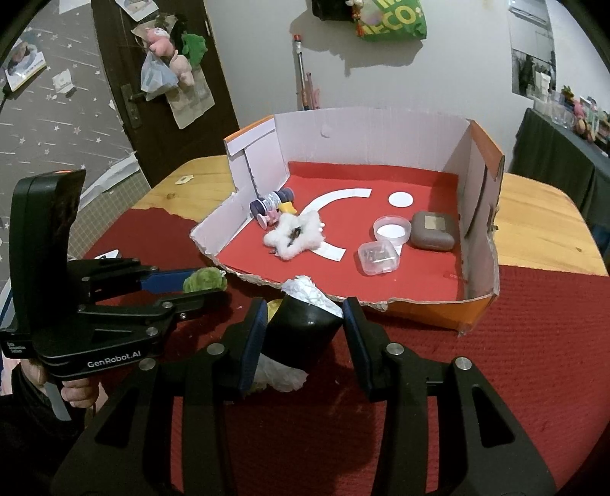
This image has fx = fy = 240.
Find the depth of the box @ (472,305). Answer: 112 millimeters
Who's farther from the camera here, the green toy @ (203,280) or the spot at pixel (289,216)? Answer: The spot at pixel (289,216)
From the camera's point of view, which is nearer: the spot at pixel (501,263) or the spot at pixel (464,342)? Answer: The spot at pixel (464,342)
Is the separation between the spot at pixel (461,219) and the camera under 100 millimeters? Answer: No
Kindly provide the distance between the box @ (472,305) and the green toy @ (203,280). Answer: 183 millimeters
